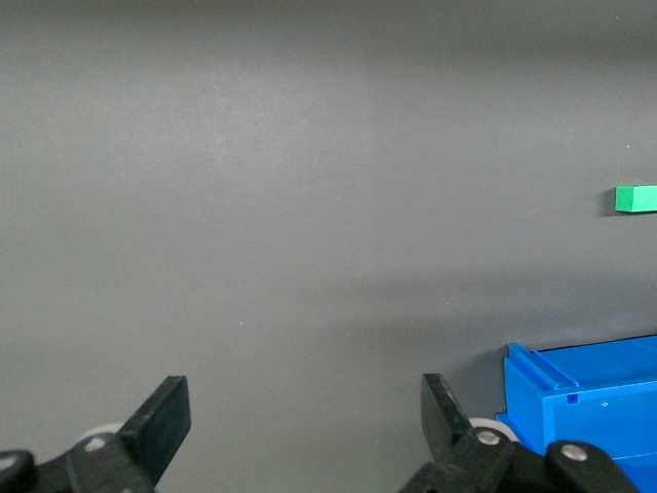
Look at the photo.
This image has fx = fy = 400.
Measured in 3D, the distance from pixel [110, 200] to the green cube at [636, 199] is 74.6cm.
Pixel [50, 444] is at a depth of 61.3cm.
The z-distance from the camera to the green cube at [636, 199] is 55.7cm.
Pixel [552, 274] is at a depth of 59.3cm.
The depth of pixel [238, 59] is 53.6cm.
